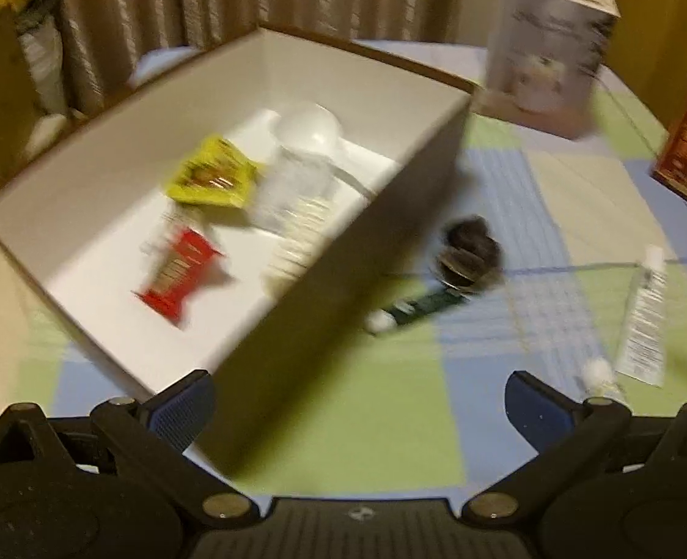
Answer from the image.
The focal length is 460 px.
**Question:** camera to the spot at 505,427 distance pls
Report lengths in centimetres. Leave out the unit.
**Answer:** 29.2

**Question:** How far into the scene is the brown cardboard box seen at 345,254, counting from the camera in centimetres? Leave out the unit.
**Answer:** 26.3

**Question:** Ranking the spot at 319,255 and the spot at 371,13 by distance from the camera, which comes out farther?
**Answer:** spot at 371,13

**Question:** How far does the camera sit from the checked worktop seen at 370,425 in centimetres? Leave out the unit.
**Answer:** 29.4

**Question:** The spot at 264,107 further away than the spot at 48,148? True or false?
**Answer:** true

**Question:** Need depth of the white tube seen at 644,327 from the camera. Report lengths in centimetres. Leave out the unit.
**Answer:** 32.8

**Question:** Depth of the spot at 308,413 from the viewer in centimetres? Leave out the unit.
**Answer:** 29.8

